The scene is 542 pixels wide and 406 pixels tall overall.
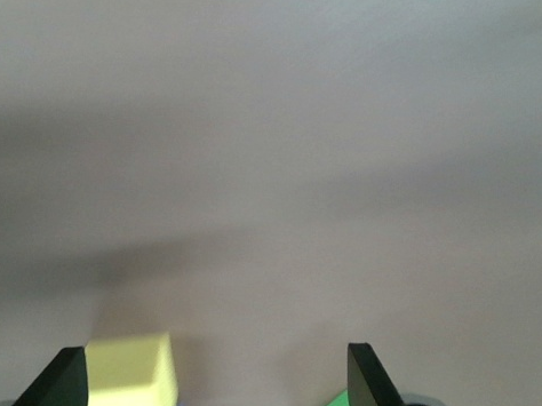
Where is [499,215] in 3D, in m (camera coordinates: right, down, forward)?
(0.174, 0.009, 0.346)

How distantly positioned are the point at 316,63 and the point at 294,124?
42 mm

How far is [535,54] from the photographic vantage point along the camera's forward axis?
0.31 metres

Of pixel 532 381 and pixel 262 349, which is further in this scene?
pixel 532 381

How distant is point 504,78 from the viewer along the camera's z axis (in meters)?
0.31

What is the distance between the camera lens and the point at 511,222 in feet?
1.15

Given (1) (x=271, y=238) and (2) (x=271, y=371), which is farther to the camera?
(2) (x=271, y=371)

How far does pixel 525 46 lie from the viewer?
0.31 m

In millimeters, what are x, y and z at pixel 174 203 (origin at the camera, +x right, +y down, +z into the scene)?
(-69, 0, 312)

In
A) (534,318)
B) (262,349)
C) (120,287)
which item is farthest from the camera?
(534,318)

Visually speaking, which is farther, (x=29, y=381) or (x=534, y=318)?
(x=534, y=318)

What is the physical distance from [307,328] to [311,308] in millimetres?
19

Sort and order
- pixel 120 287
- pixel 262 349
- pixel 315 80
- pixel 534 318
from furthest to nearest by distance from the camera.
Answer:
pixel 534 318 → pixel 262 349 → pixel 120 287 → pixel 315 80

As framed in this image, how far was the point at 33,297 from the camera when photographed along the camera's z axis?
32.2 cm

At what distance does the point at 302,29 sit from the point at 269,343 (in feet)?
0.78

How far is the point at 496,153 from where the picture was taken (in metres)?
0.33

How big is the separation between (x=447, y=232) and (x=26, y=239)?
1.024 feet

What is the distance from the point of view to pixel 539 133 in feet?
1.08

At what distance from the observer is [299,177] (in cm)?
31.7

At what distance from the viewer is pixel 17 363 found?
1.108 ft

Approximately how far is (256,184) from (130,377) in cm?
15.5

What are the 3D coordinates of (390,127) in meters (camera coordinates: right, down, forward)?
(0.083, -0.053, 0.314)

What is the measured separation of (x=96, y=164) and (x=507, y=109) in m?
0.29
